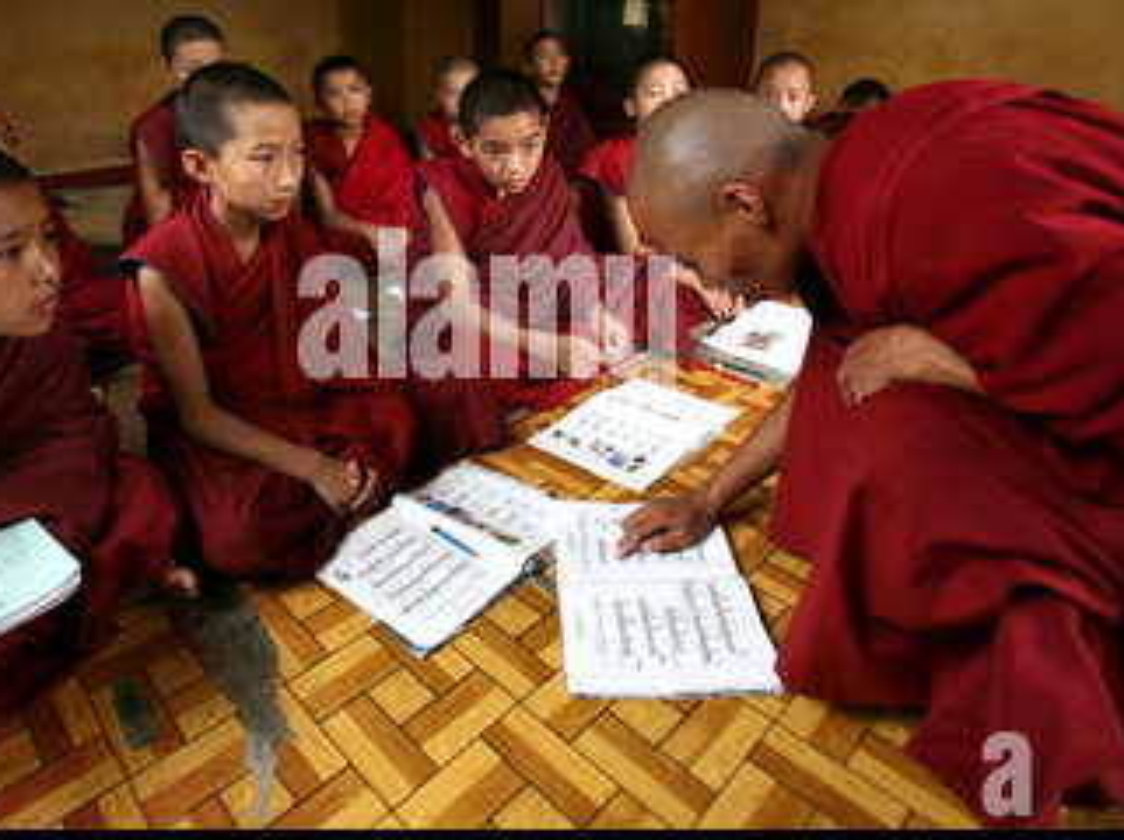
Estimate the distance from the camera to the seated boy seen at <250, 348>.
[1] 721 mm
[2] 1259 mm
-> 2
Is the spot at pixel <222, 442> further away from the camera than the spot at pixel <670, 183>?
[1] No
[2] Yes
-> 2
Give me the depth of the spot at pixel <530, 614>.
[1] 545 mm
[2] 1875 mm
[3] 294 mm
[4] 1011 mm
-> 4
